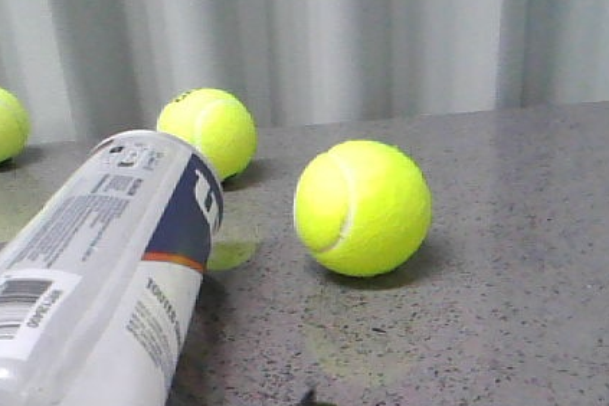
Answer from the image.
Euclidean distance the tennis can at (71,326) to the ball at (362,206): 160 millimetres
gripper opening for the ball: 65 millimetres
